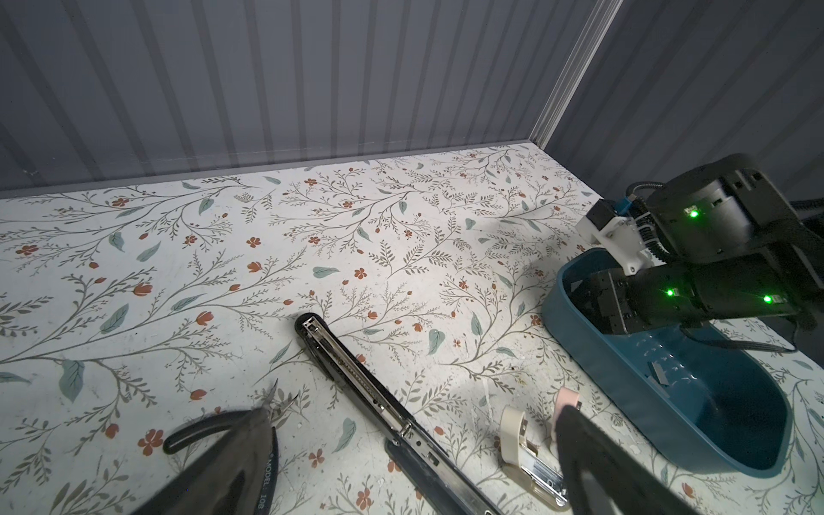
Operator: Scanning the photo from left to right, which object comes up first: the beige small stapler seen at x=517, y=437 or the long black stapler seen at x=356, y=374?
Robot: the long black stapler
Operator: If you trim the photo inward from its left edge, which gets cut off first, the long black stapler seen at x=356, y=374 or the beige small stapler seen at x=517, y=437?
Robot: the long black stapler
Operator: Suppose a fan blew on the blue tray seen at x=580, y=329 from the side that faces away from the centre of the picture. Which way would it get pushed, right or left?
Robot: left
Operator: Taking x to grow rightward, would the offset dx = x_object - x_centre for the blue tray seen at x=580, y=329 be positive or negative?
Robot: positive
